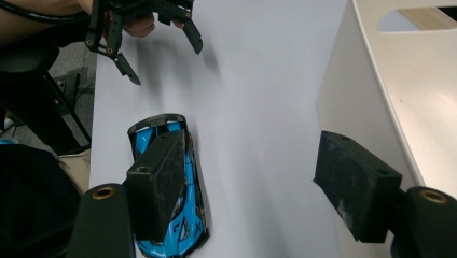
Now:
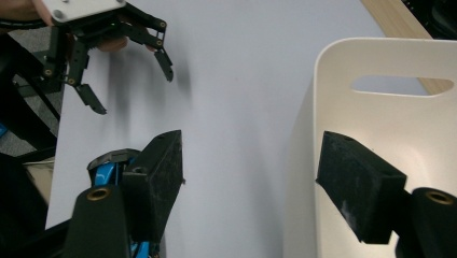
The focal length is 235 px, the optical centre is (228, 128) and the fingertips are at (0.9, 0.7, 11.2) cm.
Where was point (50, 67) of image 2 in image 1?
[91, 37]
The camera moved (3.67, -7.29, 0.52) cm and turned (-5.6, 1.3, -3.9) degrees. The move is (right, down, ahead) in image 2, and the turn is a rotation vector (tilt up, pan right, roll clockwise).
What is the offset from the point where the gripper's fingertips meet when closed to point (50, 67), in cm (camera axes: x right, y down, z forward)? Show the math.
Match in image 1: (91, 37)
Lens distortion: small
With the camera's turn undone = (91, 37) rotated by (5.6, -1.3, 3.9) degrees = (85, -2)
Shift in y = -2 − 67 = -69 px
Pixels from centre = -2 − 128 = -130 px
Depth = (focal length × move down − pixels from centre × move ahead) / shift = (235 × (-7.29) − (-130) × 0.52) / (-69) = (-1713.15 − (-67.6)) / (-69) = -1645.55 / (-69) = 23.8 cm
Right of the camera ≈ -18.3 cm
Down from the camera ≈ -6.3 cm
From the fingertips = (right, down, depth) − fingertips = (-18.3, -6.3, 23.8) − (0.9, 0.7, 11.2) = (-19.2, -7.0, 12.6) cm
Between the fingers? no
